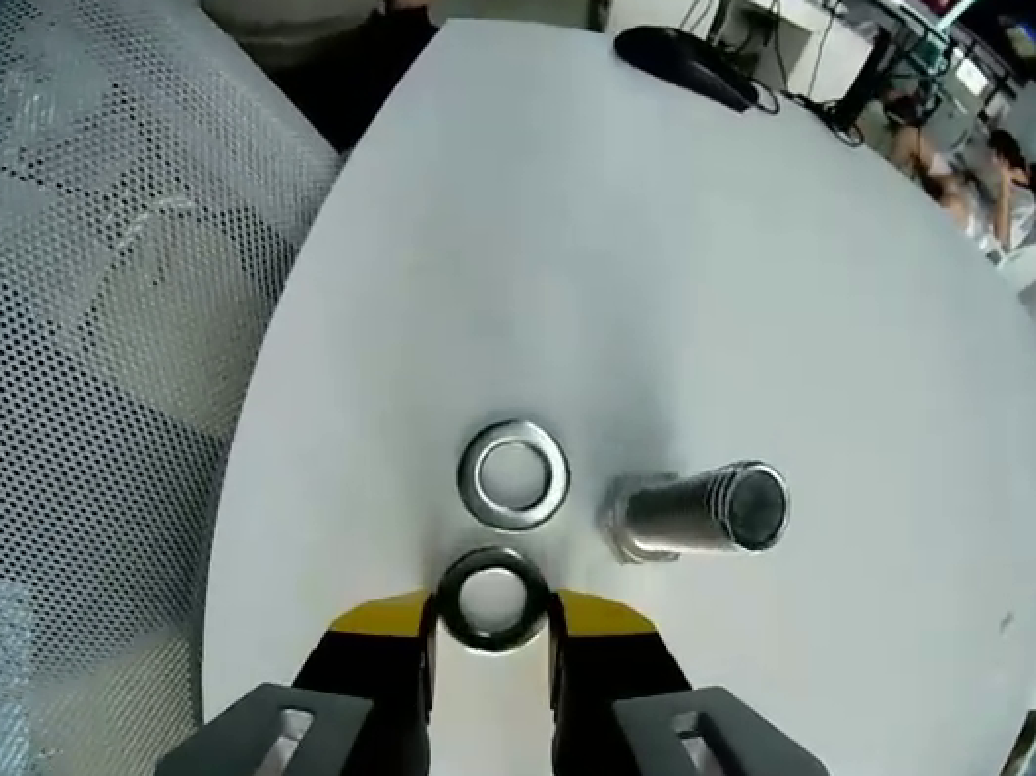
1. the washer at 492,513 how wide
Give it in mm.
36 mm
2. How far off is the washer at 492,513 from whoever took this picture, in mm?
131 mm
